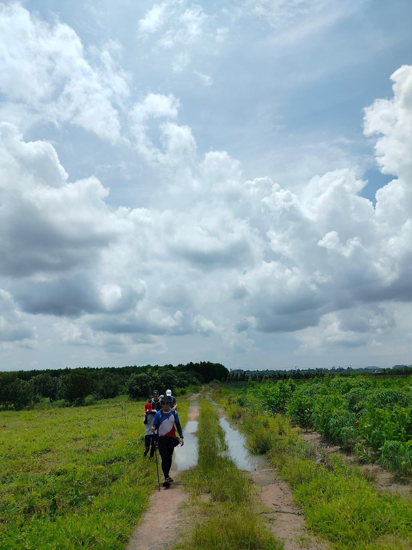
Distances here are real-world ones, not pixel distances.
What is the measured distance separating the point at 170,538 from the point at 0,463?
29.8ft

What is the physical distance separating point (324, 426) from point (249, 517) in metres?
6.33

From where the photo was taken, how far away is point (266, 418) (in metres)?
17.7

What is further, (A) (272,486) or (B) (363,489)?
(A) (272,486)

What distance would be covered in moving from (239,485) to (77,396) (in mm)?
33397

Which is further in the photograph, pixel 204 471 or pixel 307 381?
pixel 307 381

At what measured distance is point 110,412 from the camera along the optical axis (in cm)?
2767

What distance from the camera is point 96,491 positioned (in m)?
8.25

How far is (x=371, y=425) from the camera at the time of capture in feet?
28.0

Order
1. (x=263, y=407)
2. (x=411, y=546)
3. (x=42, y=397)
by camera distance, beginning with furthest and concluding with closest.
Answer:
1. (x=42, y=397)
2. (x=263, y=407)
3. (x=411, y=546)

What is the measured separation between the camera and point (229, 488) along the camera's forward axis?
7574 mm

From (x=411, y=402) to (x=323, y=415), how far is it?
2.61 m

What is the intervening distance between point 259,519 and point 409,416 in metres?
4.26

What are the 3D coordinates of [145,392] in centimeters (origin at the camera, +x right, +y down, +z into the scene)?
(-712, 1377, 4200)

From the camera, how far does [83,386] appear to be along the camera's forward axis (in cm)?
3703

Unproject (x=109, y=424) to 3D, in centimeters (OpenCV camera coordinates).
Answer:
(-546, 846, 2028)

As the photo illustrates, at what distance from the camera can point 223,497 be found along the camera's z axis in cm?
732

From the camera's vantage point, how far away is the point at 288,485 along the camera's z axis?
866 cm

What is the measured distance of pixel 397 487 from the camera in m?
7.29

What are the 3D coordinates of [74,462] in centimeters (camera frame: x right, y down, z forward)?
(-424, 605, 1155)

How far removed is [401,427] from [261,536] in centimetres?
460

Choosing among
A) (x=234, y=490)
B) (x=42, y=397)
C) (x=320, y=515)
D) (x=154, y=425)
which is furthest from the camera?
(x=42, y=397)

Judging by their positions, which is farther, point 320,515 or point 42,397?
point 42,397
